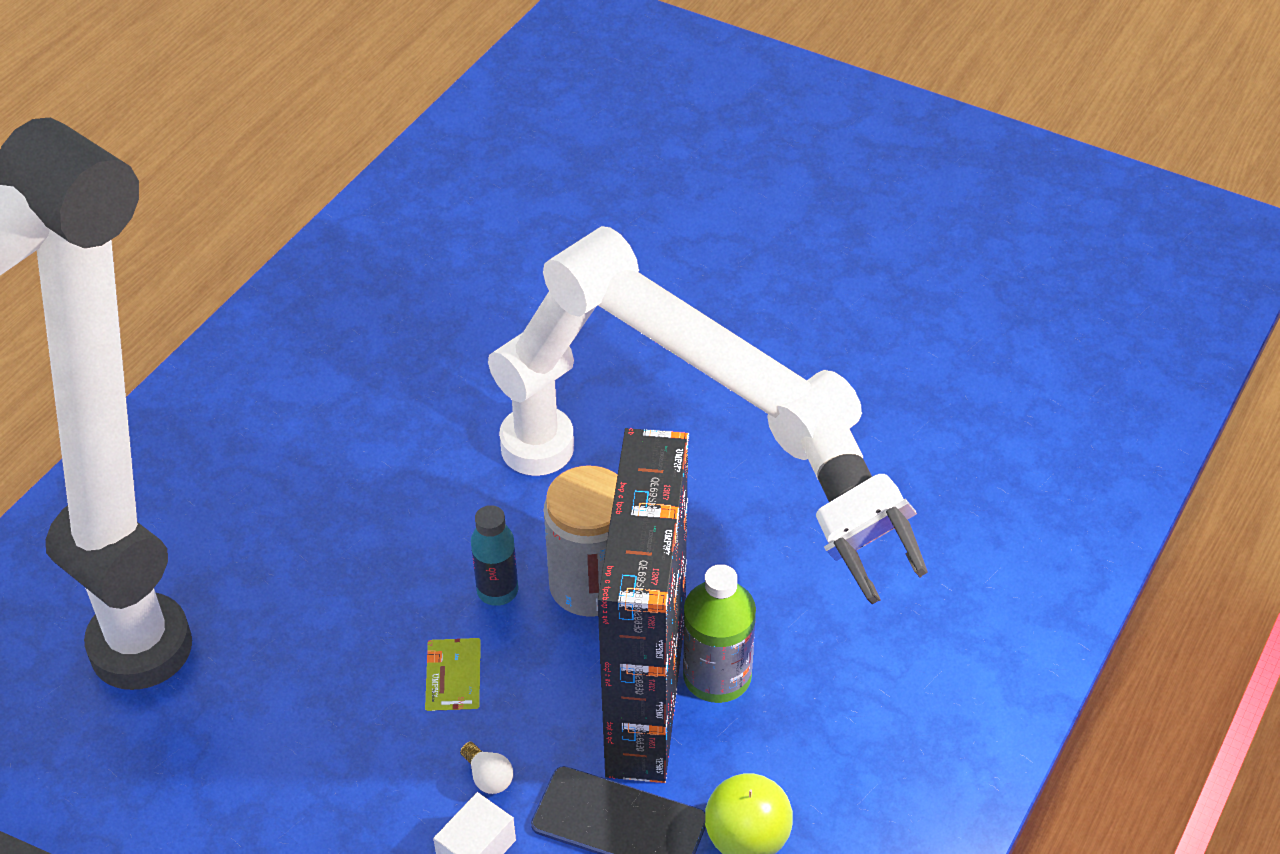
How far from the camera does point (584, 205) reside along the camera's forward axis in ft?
7.73

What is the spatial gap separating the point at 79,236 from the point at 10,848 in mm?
564

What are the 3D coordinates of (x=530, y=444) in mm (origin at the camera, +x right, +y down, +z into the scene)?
(-120, 19, 2038)

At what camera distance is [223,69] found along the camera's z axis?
3728 mm

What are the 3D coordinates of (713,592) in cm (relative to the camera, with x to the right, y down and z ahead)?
(6.9, 15.6, 175.4)

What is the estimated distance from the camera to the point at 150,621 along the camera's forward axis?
1.84m

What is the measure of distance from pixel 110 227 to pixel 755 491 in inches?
31.40

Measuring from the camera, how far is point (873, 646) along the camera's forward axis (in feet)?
6.22

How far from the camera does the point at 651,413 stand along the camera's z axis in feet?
6.94

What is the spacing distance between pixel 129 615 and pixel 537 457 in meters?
0.47

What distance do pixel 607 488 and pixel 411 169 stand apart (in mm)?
731

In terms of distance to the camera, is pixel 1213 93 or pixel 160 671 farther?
pixel 1213 93

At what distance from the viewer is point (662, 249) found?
2300mm

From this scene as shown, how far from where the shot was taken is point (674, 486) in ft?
5.47

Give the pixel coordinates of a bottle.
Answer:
[494,557]

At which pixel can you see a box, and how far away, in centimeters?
(643, 604), 158.2 centimeters

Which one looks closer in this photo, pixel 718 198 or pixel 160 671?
pixel 160 671

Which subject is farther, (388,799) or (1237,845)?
(1237,845)

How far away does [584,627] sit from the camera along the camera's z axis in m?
1.92
